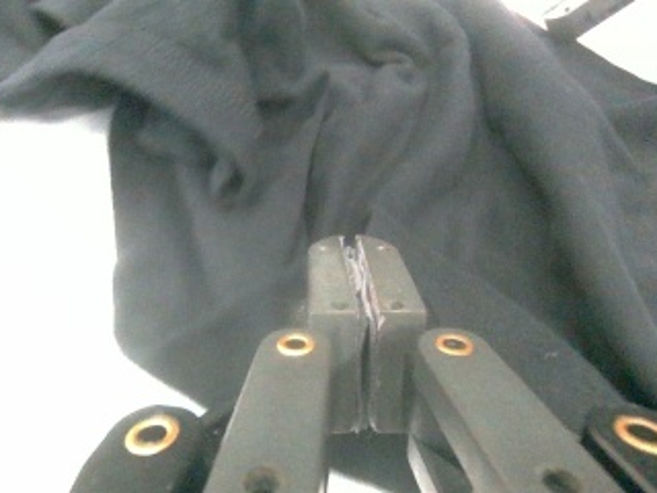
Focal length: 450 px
Estimate the camera's range to the surface at [206, 333]. Answer in cm.
Answer: ~12.3 cm.
How far from the camera would you say the surface at [97, 309] is, in cm?
Answer: ~13.2 cm.
Could you check which is nearer to the camera, the surface at [66, 220] or the surface at [179, 393]?
Answer: The surface at [179, 393].
What's the camera's distance to the surface at [23, 424], in cm?
Answer: ~12.2 cm.
depth from camera for the surface at [128, 317]
Answer in cm.
Answer: ~12.5 cm.
